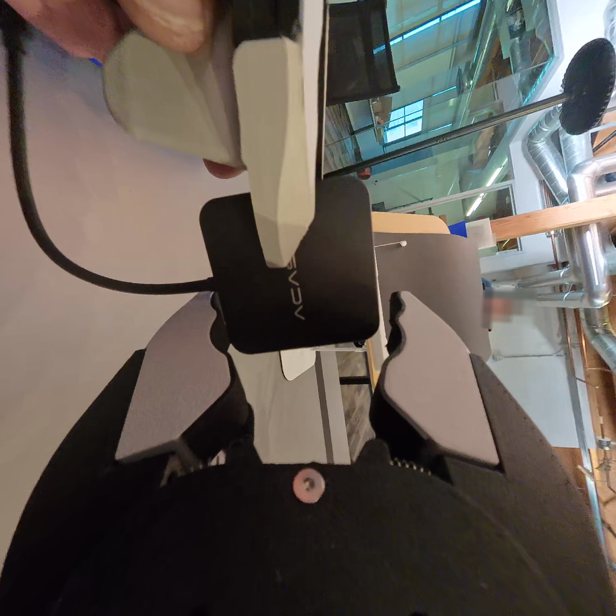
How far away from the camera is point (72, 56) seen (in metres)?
0.209

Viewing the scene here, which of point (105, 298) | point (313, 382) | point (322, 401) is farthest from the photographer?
point (322, 401)

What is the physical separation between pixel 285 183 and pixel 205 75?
0.107 ft

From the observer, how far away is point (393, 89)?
1034 mm

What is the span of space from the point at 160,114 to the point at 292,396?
1.535 ft

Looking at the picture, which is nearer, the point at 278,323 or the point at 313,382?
the point at 278,323

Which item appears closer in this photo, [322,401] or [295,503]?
[295,503]

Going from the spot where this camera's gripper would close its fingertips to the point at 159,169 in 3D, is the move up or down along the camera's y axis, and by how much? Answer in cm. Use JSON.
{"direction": "up", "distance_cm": 13.6}

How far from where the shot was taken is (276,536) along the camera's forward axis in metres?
0.043

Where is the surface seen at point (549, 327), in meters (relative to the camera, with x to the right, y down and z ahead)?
(3.541, 0.280, 3.790)

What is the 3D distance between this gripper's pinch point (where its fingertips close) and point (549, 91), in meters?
4.081

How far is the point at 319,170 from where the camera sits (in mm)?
101

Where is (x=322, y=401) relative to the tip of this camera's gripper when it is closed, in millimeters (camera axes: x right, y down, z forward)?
(35, 235, 479)

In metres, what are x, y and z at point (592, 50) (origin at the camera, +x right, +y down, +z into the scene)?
(1.395, -1.261, 1.268)

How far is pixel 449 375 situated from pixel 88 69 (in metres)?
0.349

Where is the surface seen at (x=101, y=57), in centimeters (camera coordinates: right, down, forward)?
(-7.7, -9.3, 9.6)

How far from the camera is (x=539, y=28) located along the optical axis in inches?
113.37

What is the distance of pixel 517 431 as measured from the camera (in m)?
0.063

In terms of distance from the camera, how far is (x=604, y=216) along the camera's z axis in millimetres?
2135

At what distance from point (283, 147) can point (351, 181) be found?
0.030 meters

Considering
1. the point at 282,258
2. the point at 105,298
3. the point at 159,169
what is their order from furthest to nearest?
the point at 159,169
the point at 105,298
the point at 282,258

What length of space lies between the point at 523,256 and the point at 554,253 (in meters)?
0.306

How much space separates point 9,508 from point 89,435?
167 mm

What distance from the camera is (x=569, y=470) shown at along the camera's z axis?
4.611m

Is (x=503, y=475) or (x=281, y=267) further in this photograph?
(x=281, y=267)

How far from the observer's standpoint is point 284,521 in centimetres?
4.5

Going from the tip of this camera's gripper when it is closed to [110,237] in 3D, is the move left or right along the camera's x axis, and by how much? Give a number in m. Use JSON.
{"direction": "left", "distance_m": 0.166}
